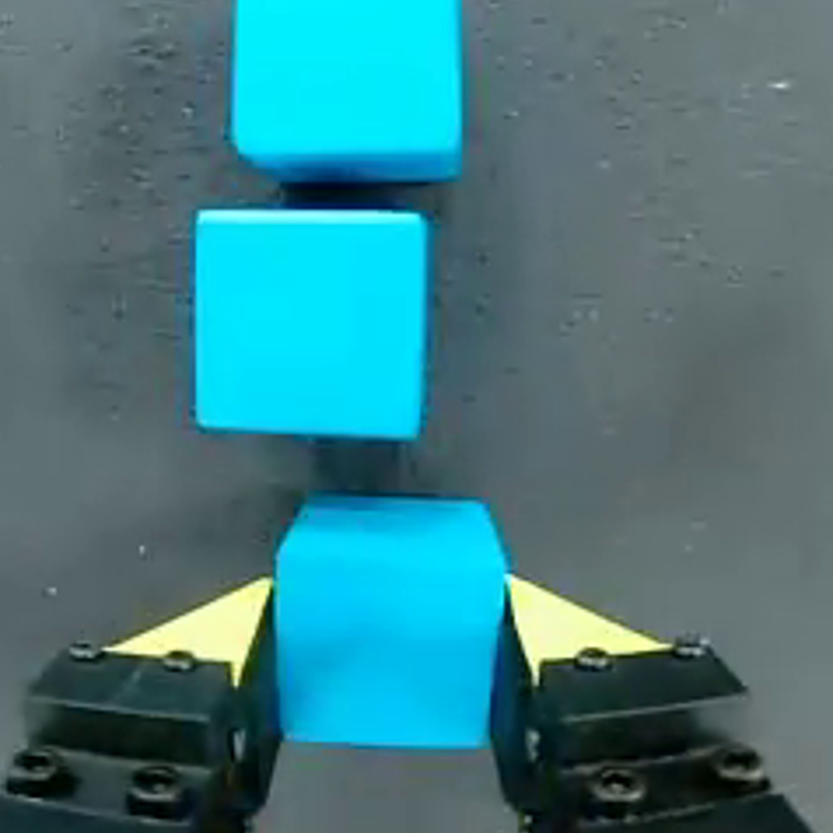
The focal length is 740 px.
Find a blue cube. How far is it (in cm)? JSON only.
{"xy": [344, 29], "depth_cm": 9.3}
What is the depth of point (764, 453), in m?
0.120
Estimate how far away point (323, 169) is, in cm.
10.3
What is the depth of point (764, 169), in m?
0.118
